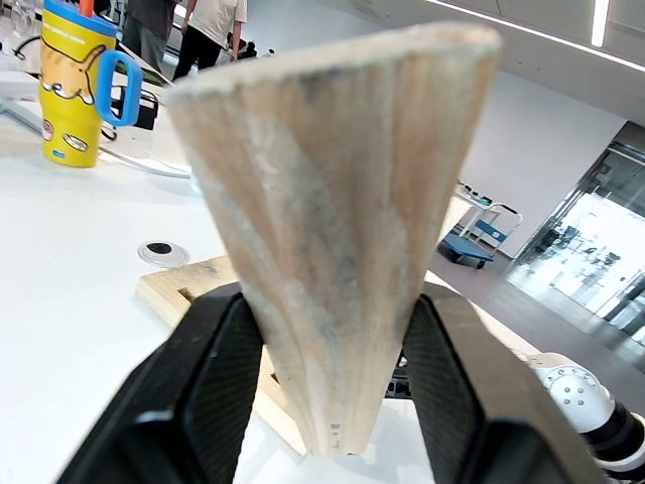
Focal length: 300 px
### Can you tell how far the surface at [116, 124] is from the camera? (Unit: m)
0.463

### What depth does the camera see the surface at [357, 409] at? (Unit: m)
0.107

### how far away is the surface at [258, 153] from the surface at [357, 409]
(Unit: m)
0.093

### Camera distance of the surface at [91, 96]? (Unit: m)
0.438

